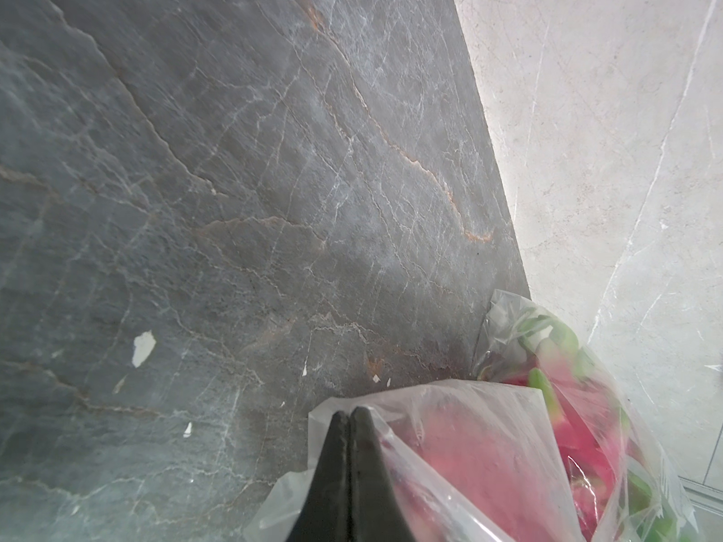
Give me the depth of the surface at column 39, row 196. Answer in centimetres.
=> It's about 8.0 centimetres away.
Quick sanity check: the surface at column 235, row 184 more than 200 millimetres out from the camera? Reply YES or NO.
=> NO.
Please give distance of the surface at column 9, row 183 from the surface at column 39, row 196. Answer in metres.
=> Around 0.006 metres.
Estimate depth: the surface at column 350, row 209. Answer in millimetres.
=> It's roughly 171 millimetres from the lens.
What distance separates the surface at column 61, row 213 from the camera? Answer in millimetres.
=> 83 millimetres or so.
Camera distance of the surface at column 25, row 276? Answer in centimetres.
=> Somewhere near 7.9 centimetres.
